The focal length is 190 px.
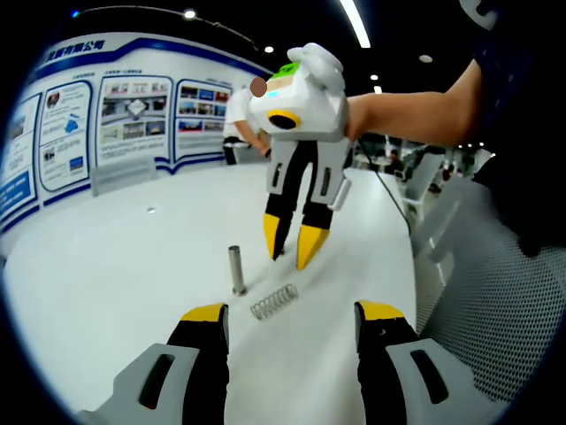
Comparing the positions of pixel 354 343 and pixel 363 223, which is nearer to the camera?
pixel 354 343

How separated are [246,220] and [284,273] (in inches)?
7.12

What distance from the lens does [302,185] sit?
0.730 metres

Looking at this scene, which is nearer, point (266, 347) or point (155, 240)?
point (266, 347)

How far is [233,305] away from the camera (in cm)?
17.3

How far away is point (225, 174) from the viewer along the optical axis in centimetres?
92.7

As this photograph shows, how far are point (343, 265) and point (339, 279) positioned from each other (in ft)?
0.107

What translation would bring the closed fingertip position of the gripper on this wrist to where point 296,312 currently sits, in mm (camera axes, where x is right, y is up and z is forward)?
(5, -37, 55)

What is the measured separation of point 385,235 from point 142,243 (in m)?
0.462

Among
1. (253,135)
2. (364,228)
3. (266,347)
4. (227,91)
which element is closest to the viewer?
(266,347)

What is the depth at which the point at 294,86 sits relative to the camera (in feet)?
0.358

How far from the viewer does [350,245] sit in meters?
0.301

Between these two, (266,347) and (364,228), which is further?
(364,228)

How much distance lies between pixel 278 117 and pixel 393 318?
0.497 feet

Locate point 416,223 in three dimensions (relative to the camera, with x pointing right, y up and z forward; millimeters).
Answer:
(771, -38, 943)

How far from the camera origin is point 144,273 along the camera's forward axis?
192 mm

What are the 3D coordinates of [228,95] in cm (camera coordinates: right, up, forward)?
(-88.5, 180.9, 225.8)

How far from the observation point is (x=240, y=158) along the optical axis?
57.98 inches

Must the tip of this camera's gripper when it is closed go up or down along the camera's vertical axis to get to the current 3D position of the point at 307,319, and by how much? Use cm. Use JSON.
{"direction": "down", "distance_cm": 4.1}

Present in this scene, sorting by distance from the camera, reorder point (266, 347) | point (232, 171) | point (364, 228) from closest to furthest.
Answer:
point (266, 347) < point (364, 228) < point (232, 171)

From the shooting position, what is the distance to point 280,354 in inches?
4.92

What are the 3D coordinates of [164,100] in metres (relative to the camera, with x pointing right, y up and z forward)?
(-1.424, 1.337, 1.487)

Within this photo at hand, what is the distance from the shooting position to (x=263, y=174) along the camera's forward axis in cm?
94.0

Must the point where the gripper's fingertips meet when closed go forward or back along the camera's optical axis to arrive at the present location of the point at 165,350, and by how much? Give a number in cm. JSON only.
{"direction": "back", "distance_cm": 6.7}

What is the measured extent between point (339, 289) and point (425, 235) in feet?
0.757

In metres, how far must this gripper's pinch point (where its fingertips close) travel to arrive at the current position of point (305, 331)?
0.058

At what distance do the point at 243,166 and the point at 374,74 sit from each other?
4111 mm
